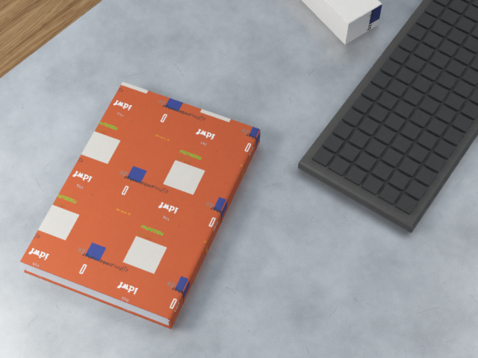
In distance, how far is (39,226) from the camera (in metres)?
1.03

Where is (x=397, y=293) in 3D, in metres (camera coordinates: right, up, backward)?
(0.148, -0.107, -1.004)

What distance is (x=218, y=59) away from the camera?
1141 mm

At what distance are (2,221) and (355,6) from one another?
1.401ft

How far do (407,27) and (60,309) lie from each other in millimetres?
473

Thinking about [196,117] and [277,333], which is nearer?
[277,333]

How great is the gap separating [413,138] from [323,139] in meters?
0.09

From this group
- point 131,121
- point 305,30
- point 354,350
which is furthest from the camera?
point 305,30

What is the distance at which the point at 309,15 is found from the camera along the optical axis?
1.17 meters

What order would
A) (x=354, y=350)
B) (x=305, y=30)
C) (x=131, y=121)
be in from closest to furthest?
1. (x=354, y=350)
2. (x=131, y=121)
3. (x=305, y=30)

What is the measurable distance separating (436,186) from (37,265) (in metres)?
0.39

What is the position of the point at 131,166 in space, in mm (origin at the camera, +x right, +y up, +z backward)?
(-104, 12, -1044)

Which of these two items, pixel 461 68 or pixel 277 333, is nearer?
pixel 277 333

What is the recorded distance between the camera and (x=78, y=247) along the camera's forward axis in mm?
998

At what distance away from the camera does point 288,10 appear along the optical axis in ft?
3.86

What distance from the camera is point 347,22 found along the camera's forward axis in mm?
1123

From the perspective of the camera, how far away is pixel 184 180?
1037 millimetres

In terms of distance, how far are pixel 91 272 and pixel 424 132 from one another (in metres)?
0.36

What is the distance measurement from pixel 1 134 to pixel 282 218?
11.75 inches

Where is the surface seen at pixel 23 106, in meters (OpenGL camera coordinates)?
(-0.222, 0.075, -1.107)

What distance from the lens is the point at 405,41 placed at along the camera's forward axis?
1135mm

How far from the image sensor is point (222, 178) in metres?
1.04
